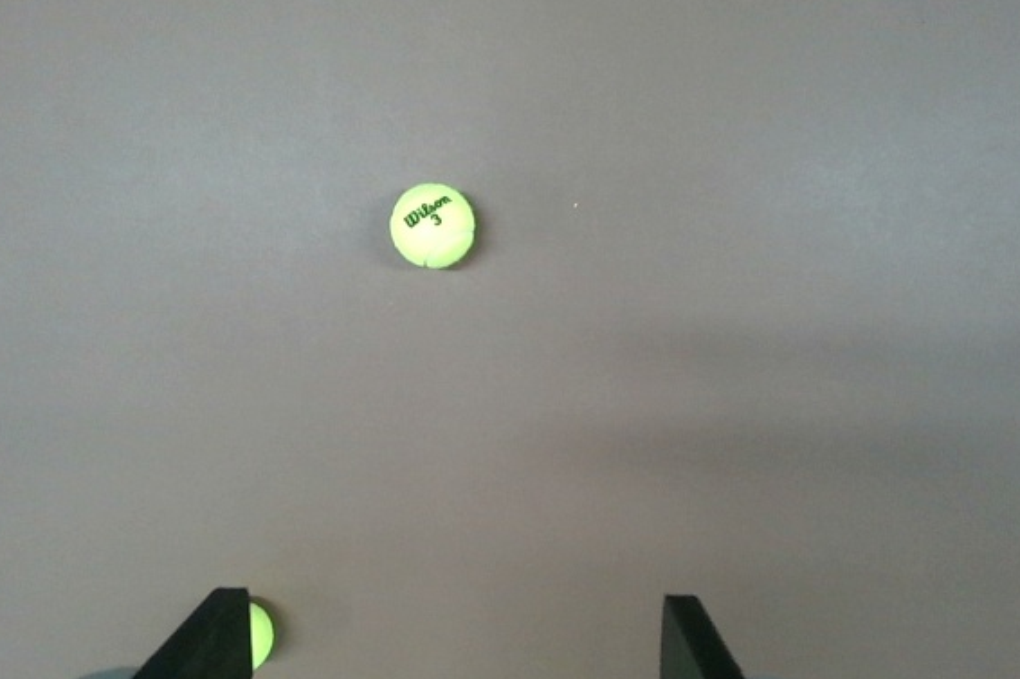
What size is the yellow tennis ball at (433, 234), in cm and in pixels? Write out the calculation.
Actual size ≈ 6.6 cm
Opposite edges: (433, 184), (433, 267)
Apparent size = 267 − 184 = 83 px
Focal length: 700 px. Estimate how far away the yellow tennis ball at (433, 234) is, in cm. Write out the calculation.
Depth = focal length × actual size / apparent size = 700 × 6.6 / 83 = 55.7 cm
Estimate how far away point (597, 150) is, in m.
0.598
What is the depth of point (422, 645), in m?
0.677
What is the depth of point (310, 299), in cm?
62.3
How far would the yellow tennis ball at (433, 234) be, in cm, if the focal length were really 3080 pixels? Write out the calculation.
Depth = focal length × actual size / apparent size = 3080 × 6.6 / 83 = 244.9 cm
